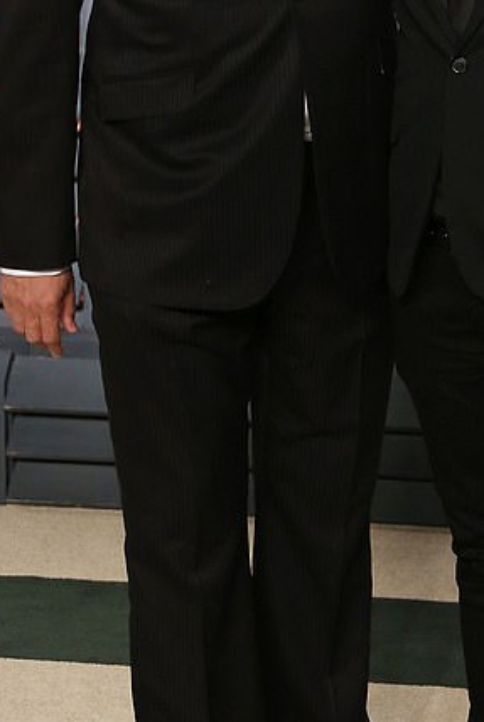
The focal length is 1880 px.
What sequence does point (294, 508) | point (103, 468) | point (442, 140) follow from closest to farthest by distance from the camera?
1. point (442, 140)
2. point (294, 508)
3. point (103, 468)

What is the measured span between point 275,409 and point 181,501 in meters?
0.20

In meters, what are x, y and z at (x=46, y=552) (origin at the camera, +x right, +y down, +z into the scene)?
(-0.43, 0.42, 4.20)

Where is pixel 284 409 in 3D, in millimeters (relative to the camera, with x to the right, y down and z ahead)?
(60, 67, 2663)

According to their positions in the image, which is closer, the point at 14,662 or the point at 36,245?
the point at 36,245

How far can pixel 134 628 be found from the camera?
2669mm

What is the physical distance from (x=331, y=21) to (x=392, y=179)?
0.22 metres

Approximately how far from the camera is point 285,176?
8.00 ft

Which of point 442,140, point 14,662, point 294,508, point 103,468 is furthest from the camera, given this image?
point 103,468

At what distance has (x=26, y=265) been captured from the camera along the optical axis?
257 centimetres

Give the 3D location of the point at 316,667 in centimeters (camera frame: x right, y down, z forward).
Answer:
(11, 45, 279)

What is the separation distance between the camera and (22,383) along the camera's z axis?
14.7ft

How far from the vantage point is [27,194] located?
2527mm

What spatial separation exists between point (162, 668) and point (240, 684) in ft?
0.43

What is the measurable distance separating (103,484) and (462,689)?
1.30 m

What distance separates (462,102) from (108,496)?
7.86 feet

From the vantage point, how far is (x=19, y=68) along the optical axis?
8.06ft

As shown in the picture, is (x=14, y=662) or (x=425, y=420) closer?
(x=425, y=420)

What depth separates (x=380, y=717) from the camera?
3315 millimetres

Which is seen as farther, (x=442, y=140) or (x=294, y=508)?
(x=294, y=508)

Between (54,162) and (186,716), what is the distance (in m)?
0.78

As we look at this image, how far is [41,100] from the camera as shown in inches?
97.5

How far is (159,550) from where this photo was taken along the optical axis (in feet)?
8.53
